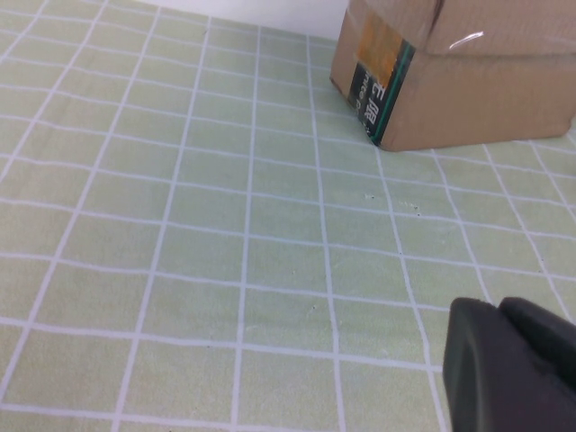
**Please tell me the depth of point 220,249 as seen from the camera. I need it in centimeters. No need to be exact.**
31cm.

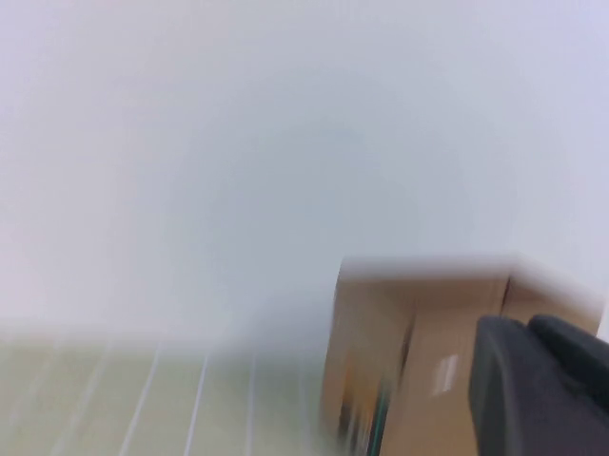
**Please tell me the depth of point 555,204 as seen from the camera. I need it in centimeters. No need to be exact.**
59cm.

